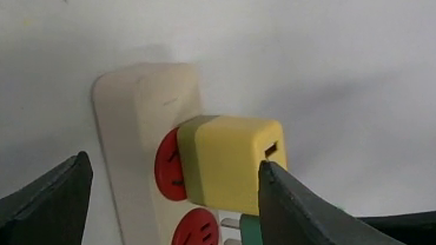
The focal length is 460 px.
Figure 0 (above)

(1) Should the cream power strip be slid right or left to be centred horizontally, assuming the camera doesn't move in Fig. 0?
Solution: right
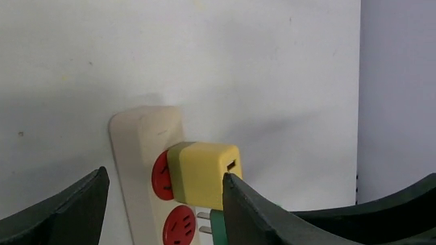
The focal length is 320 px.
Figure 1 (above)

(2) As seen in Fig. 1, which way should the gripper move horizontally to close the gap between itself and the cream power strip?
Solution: left
